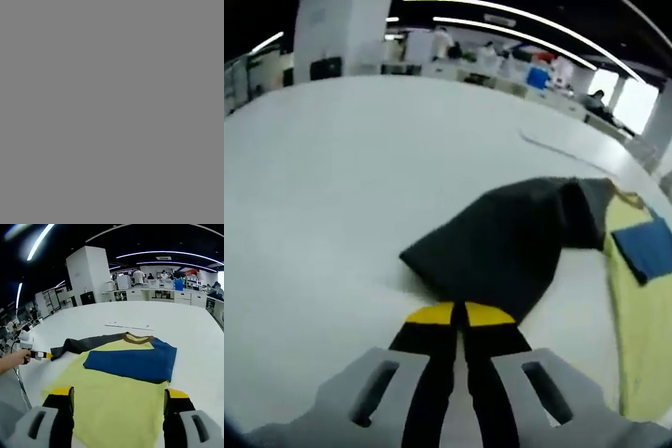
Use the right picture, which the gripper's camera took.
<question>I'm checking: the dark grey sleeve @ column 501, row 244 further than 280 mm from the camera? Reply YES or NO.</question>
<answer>NO</answer>
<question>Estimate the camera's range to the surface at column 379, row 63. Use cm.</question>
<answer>~160.7 cm</answer>
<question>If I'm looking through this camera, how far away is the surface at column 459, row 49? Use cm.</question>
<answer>~395.0 cm</answer>
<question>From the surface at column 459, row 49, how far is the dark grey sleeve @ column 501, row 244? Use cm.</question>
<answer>~622.0 cm</answer>
